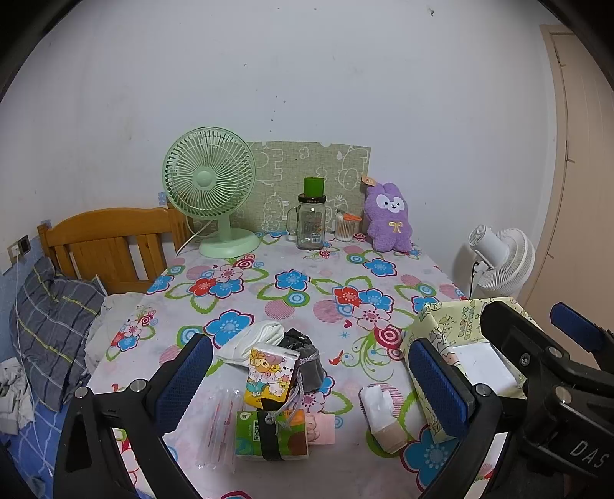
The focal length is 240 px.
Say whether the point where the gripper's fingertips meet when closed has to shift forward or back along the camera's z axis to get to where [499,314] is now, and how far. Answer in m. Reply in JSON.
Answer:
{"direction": "back", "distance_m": 0.047}

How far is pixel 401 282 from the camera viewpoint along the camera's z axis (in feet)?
1.663

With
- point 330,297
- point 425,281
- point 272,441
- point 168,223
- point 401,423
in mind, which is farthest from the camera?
point 168,223

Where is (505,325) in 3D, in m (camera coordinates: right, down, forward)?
(0.088, 0.026, 0.077)

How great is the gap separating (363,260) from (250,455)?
504 mm

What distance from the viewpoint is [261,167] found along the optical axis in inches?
25.78

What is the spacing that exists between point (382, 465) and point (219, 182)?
545 millimetres

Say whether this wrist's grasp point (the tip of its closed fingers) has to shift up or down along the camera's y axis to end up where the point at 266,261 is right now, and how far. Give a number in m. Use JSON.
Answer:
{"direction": "up", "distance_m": 0.051}

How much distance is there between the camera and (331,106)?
57.9 cm

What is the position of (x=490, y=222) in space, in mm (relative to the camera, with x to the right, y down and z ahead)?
(784, -199, 794)

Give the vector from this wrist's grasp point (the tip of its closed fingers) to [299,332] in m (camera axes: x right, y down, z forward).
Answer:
(-0.014, 0.057, 0.202)

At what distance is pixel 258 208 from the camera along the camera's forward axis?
71.6 cm

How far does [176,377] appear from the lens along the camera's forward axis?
67 mm

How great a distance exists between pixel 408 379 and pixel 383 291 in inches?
8.48

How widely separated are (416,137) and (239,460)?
884 mm

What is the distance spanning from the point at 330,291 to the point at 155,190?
2.152 ft

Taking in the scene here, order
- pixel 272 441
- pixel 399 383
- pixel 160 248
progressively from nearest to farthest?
pixel 272 441, pixel 399 383, pixel 160 248

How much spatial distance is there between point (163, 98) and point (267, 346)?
789 mm

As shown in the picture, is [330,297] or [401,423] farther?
[330,297]

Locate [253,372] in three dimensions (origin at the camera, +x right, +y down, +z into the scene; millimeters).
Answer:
(-62, 114, 234)

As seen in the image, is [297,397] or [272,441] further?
[297,397]

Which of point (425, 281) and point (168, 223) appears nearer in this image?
point (425, 281)

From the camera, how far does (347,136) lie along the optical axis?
0.629 m

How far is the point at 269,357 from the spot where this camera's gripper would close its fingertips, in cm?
12.3

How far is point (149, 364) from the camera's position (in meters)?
0.273

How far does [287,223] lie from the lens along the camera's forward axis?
748 millimetres

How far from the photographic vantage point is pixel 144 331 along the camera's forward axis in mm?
330
